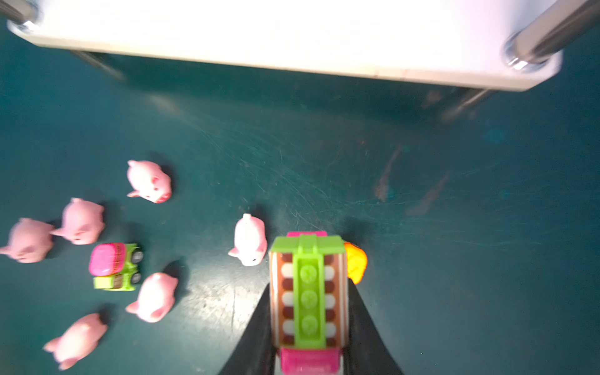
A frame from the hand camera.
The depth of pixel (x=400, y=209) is 21.3 cm.
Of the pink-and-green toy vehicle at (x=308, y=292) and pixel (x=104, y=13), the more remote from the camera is pixel (x=104, y=13).
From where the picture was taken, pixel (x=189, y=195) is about 24.4 cm away.
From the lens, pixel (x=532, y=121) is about 20.6 cm away.
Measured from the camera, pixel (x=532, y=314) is 18.9 cm away.
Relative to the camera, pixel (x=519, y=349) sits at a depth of 18.7 cm.
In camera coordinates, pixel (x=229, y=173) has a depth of 24.0 cm.
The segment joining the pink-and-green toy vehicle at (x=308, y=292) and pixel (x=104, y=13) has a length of 30.7 cm.
